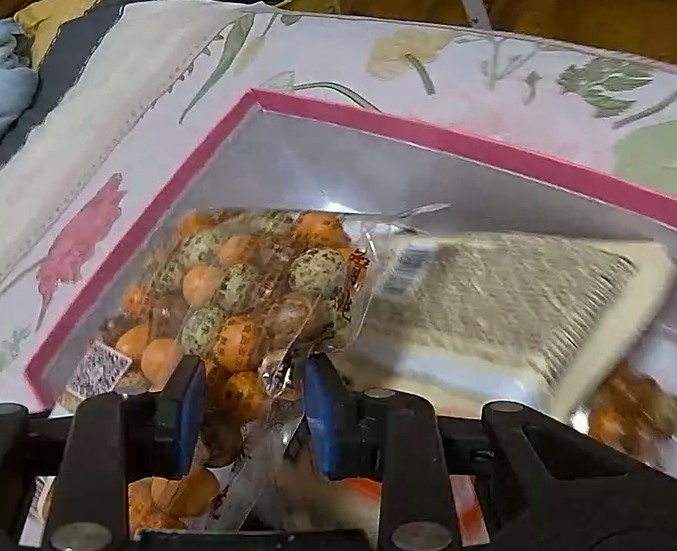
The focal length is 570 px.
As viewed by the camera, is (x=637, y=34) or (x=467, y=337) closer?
(x=467, y=337)

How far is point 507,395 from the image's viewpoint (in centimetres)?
17.5

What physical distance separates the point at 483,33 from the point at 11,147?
64.2 cm

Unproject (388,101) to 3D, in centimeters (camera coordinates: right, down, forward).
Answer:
(4.0, -13.0, 42.4)

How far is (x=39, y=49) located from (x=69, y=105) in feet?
0.80

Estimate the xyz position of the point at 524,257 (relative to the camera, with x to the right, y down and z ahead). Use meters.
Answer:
(0.071, -0.006, 0.211)

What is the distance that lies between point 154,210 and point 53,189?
0.37m

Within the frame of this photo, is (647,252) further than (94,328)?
No

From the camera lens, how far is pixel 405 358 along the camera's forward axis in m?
0.21

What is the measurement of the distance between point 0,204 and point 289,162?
0.49 m

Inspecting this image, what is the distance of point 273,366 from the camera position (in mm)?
138

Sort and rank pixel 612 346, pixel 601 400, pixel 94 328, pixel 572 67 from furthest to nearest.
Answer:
pixel 572 67 → pixel 94 328 → pixel 601 400 → pixel 612 346

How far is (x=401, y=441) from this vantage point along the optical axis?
0.282ft

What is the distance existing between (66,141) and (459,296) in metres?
0.60

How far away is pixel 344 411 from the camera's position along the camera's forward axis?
106mm

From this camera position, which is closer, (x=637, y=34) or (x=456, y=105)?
(x=456, y=105)

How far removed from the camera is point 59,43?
2.620 feet

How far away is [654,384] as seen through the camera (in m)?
0.21

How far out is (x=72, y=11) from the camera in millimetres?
859

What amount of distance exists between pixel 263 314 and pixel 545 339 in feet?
0.32

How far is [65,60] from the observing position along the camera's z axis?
2.512 ft

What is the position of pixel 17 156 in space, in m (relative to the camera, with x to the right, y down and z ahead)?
(-0.433, -0.159, 0.686)

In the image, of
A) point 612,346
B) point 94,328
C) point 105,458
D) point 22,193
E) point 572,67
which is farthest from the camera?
point 22,193
